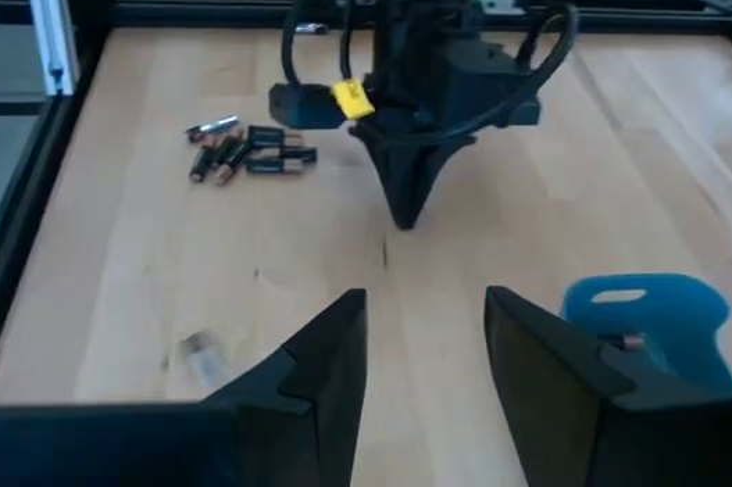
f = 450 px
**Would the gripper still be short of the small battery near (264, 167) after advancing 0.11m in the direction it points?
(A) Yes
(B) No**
(A) Yes

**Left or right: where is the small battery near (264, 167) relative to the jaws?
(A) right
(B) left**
(B) left

